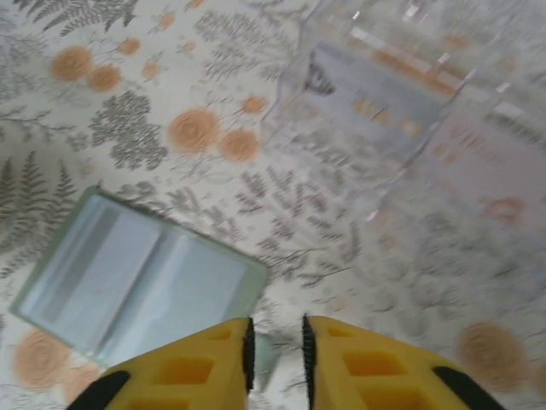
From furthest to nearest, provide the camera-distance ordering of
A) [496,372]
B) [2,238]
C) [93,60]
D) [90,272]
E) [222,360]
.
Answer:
[93,60], [2,238], [90,272], [496,372], [222,360]

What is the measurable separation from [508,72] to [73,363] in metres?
0.388

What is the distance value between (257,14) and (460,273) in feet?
0.903

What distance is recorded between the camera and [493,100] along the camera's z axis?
25.6cm

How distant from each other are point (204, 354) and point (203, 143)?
21.7 cm

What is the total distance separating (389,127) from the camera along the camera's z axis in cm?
20.6

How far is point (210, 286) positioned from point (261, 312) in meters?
0.038

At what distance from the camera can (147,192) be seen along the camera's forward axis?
25.8cm

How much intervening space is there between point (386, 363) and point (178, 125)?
250 millimetres

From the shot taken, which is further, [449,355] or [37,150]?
[37,150]

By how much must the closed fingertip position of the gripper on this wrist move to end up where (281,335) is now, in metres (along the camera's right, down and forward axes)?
(0.002, 0.049, 0.123)

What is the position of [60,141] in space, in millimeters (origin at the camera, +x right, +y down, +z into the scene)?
(-184, -54, 281)

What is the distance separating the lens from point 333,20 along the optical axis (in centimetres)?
29.6

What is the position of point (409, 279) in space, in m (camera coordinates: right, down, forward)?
(0.089, 0.050, 0.220)

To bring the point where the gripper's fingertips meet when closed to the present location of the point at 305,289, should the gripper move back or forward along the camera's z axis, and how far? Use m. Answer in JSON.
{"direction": "forward", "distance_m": 0.131}

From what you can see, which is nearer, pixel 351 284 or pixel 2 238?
pixel 351 284

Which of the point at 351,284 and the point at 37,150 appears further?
the point at 37,150

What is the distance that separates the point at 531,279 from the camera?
0.699ft

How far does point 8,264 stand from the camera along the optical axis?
24.9 cm

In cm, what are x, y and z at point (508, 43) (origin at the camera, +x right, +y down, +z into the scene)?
(19.3, -13.3, 27.2)

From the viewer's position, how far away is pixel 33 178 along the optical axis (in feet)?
0.891

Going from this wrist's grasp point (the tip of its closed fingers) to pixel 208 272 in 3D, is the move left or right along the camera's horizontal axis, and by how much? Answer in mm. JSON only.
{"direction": "left", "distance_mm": 46}

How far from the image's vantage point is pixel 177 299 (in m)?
0.221

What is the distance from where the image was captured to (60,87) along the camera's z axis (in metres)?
0.300

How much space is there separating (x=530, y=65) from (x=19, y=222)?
425 mm

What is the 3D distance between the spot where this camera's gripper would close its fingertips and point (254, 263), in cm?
13.8

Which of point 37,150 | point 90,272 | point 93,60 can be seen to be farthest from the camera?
point 93,60
